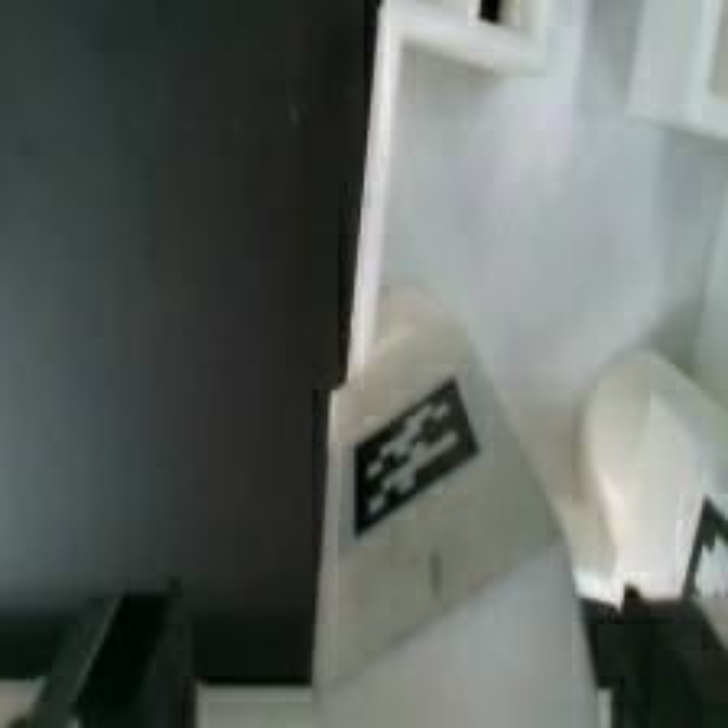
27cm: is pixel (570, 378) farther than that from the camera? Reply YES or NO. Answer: NO
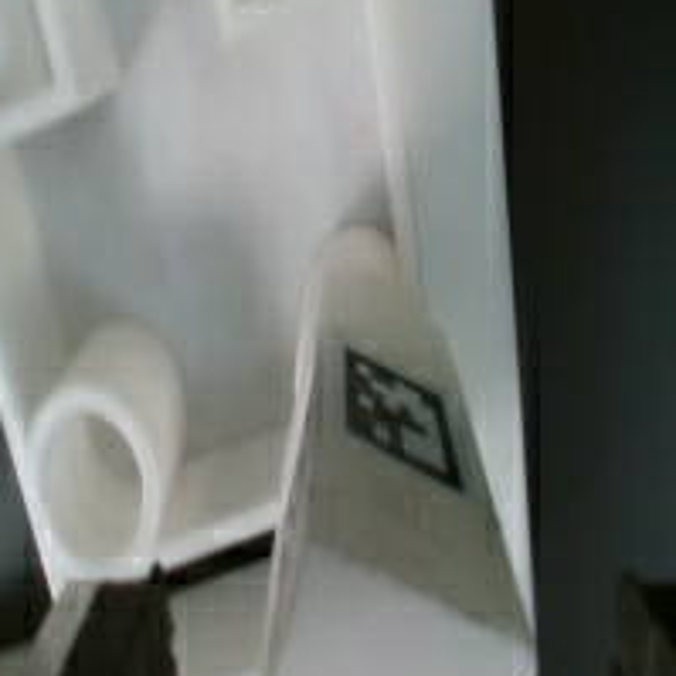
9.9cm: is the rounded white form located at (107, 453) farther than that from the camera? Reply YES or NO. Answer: YES
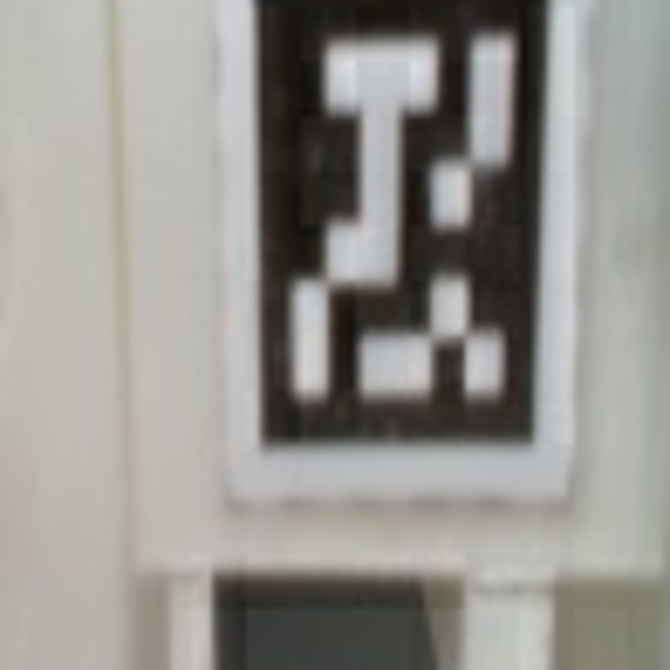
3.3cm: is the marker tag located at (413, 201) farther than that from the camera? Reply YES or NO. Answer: YES
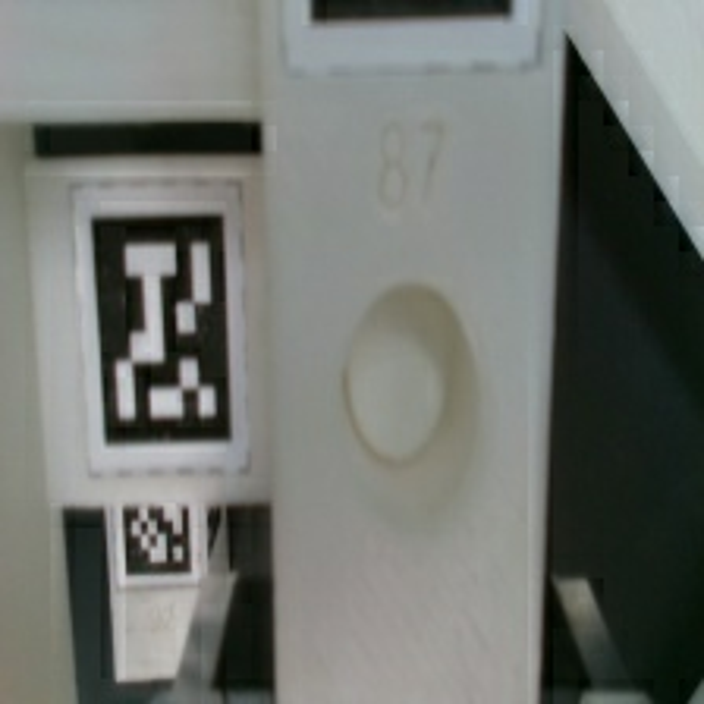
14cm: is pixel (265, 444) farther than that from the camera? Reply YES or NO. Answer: NO
